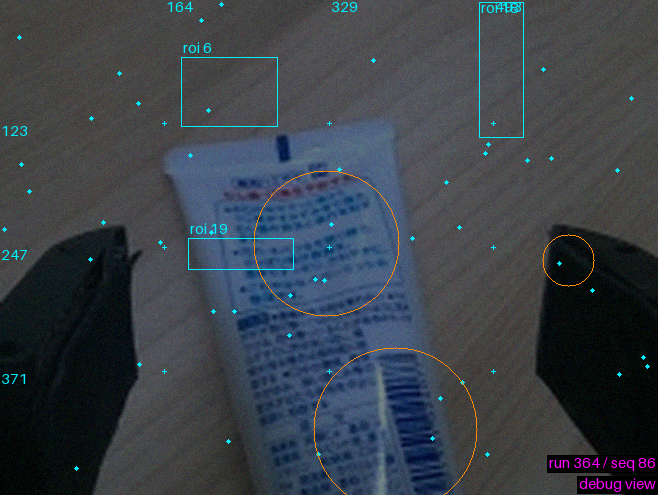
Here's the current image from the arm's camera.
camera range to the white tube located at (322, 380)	15.0 centimeters
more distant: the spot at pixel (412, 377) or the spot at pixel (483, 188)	The spot at pixel (483, 188)
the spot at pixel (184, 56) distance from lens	19.5 centimeters
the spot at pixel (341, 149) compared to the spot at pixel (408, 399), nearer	The spot at pixel (408, 399)
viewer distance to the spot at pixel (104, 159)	18.3 centimeters
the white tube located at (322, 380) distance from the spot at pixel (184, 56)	10.3 centimeters
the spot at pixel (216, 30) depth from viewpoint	19.9 centimeters
